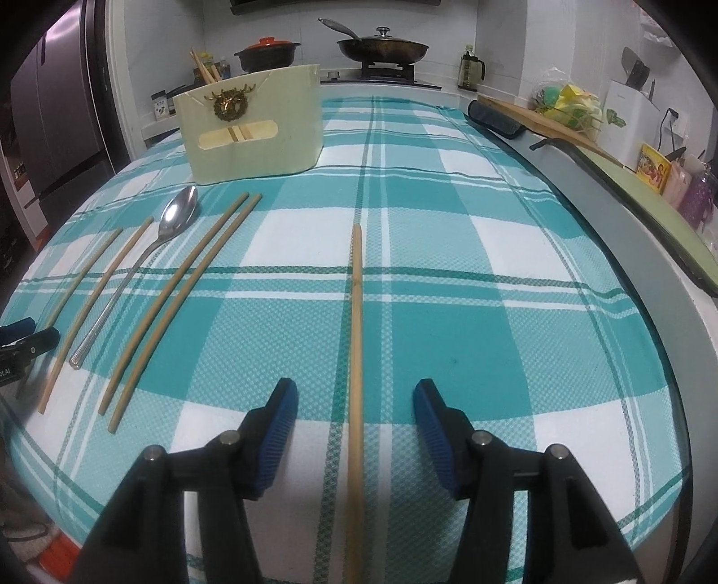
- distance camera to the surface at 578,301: 6.1 inches.
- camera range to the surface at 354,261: 7.0 inches.
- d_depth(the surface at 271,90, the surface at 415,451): 3.6 inches.
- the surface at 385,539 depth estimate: 3.2 inches.
